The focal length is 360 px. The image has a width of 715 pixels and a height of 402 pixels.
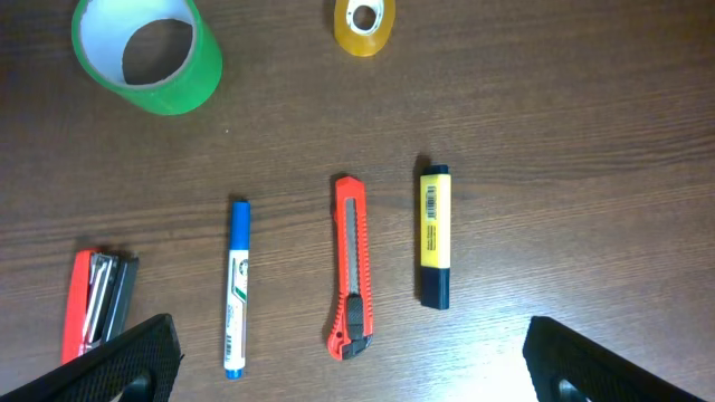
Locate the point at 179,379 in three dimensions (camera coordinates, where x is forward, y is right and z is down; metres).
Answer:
(0.290, -0.141, 0.145)

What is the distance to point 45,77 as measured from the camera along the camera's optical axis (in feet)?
0.972

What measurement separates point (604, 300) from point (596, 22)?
0.256 m

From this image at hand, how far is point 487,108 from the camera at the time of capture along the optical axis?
0.322m

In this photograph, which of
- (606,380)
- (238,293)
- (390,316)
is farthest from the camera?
(390,316)

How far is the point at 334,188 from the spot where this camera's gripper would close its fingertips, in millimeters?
218

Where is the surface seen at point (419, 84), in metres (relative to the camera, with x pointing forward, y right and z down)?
(0.319, 0.057, -0.102)

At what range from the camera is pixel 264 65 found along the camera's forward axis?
1.016 feet

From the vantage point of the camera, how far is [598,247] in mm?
322

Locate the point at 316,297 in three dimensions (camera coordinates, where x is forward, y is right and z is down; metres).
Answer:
(0.302, -0.031, 0.081)

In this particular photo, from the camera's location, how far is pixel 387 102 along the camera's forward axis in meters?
0.316

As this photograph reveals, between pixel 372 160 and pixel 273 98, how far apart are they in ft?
0.327

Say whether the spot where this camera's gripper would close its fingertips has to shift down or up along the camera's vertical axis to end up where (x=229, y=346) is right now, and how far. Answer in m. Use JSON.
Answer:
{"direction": "down", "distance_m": 0.079}

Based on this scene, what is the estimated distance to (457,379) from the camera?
30.6 cm

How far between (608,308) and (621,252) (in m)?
0.052

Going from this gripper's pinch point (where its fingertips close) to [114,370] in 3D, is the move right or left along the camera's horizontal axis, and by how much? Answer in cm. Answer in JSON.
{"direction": "left", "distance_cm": 4.7}

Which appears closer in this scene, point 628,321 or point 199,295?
point 199,295

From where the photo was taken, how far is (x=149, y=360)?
0.081 metres

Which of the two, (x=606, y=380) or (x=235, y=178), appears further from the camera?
(x=235, y=178)

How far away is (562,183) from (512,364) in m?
0.165

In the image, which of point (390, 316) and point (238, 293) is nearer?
point (238, 293)

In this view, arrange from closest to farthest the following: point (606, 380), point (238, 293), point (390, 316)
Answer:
point (606, 380) < point (238, 293) < point (390, 316)

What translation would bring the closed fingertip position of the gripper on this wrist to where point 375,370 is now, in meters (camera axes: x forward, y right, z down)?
(0.207, 0.018, 0.107)

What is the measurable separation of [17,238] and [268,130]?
0.714ft

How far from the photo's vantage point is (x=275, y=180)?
30.5 cm

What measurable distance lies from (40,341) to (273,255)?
0.193 m

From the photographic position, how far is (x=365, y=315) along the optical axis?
0.294 meters
